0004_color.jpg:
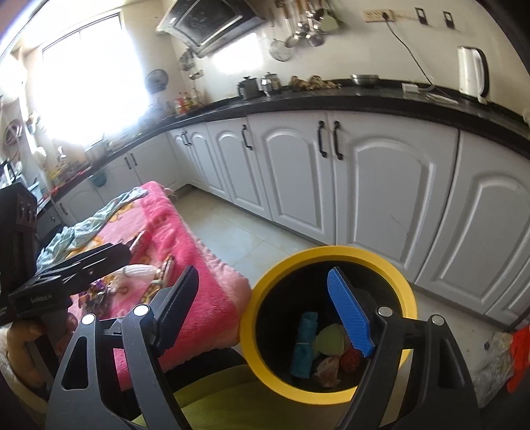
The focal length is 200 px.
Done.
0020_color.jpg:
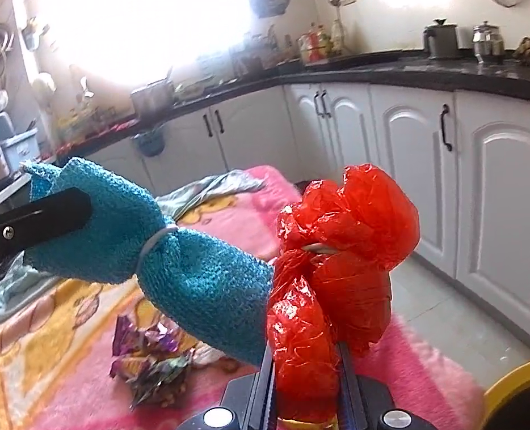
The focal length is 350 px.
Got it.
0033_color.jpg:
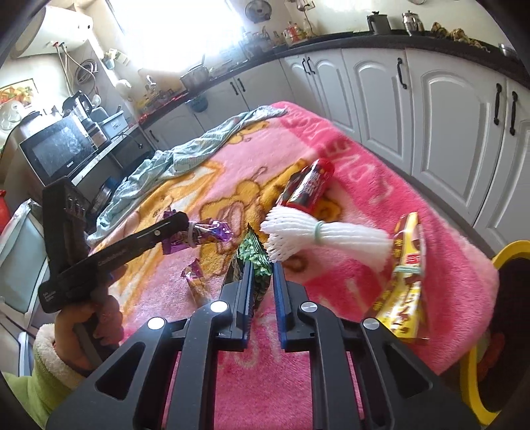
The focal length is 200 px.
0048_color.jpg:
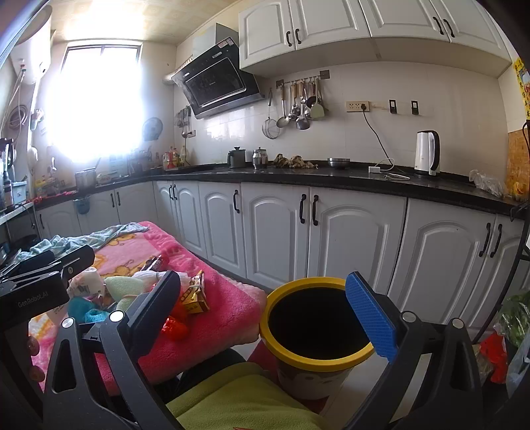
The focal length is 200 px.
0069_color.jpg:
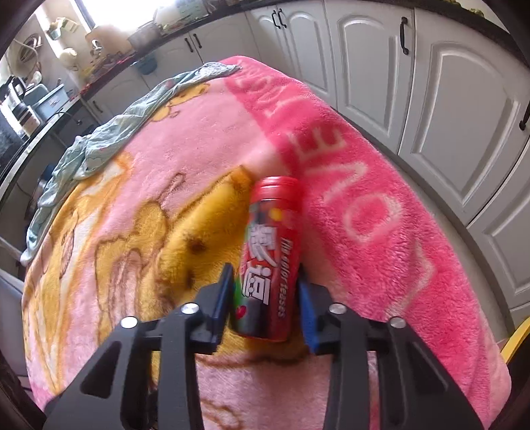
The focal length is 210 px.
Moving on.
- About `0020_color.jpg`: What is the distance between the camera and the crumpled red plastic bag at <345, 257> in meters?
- 0.129 m
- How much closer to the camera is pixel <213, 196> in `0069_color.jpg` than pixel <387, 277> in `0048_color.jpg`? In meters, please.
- 0.525 m
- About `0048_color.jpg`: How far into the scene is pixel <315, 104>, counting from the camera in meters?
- 1.137 m
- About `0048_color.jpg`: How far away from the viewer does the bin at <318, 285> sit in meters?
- 0.489 m
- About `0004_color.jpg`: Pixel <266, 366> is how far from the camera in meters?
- 0.226 m
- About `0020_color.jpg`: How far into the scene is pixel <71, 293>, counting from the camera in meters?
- 0.573 m
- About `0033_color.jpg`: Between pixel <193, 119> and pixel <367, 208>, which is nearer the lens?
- Pixel <367, 208>
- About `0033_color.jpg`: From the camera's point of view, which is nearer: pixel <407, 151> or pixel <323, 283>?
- Pixel <323, 283>
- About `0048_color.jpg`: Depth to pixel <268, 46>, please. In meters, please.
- 0.955 m
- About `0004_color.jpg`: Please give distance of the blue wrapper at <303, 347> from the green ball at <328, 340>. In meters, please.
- 0.061 m
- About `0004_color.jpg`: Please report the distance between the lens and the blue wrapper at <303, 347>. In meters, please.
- 0.380 m
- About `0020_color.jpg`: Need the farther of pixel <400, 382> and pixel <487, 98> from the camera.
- Pixel <487, 98>
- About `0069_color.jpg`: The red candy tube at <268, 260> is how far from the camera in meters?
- 0.101 m
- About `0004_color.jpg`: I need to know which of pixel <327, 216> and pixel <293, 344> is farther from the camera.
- Pixel <327, 216>
